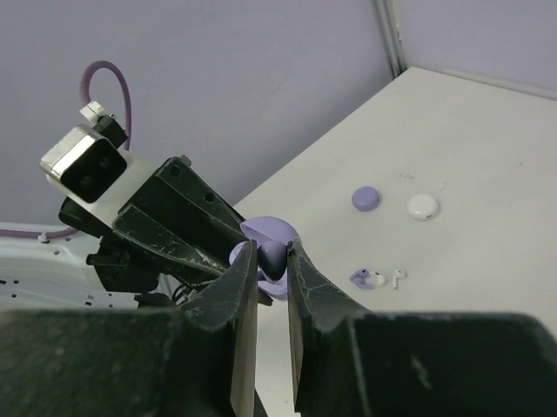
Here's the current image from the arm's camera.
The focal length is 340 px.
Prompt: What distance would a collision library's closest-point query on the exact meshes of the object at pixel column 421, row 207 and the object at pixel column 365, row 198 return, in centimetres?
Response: ~5 cm

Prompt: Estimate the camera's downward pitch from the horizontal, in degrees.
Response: ~42°

